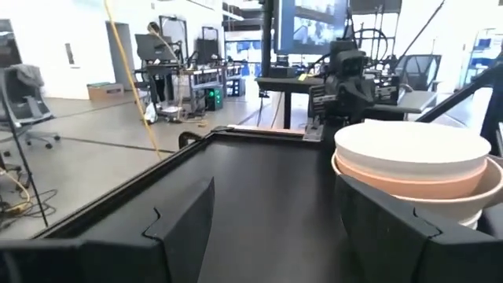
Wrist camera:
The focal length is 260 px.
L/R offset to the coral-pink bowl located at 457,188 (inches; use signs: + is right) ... 7.1
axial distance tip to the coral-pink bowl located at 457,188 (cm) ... 11.2
